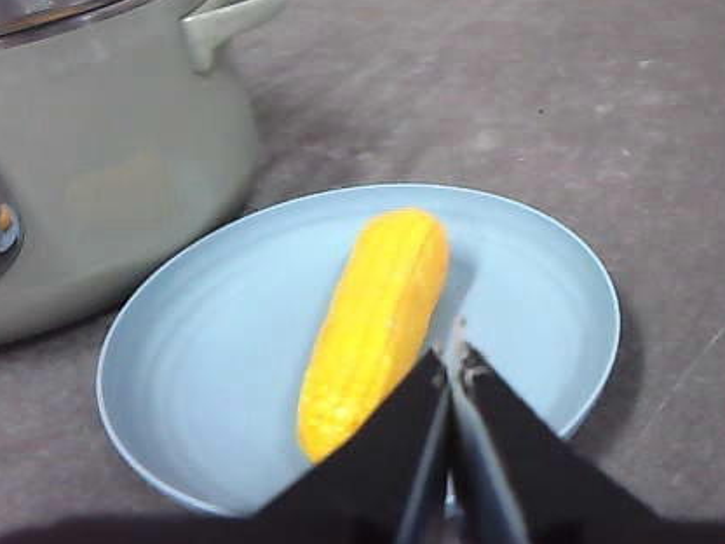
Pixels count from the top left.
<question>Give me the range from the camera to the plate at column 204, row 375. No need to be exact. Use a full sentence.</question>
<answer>The estimated depth of the plate at column 204, row 375 from the camera is 0.33m.</answer>
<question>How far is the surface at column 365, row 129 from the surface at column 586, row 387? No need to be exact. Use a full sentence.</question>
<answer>The distance from the surface at column 365, row 129 to the surface at column 586, row 387 is 0.29m.</answer>
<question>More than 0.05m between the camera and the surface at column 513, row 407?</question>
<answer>yes</answer>
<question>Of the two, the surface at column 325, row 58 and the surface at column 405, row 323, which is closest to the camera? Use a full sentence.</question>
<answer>Between the surface at column 325, row 58 and the surface at column 405, row 323, the lens is nearest to the surface at column 405, row 323.</answer>
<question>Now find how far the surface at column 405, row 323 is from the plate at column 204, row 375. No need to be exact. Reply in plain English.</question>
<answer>Straight-line distance, the plate at column 204, row 375 to the surface at column 405, row 323: 0.09m.</answer>
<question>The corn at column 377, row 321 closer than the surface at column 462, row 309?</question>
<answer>yes</answer>
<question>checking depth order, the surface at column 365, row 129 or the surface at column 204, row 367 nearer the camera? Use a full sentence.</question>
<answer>Comparing how far the surface at column 365, row 129 and the surface at column 204, row 367 are from the camera, the nearer is the surface at column 204, row 367.</answer>
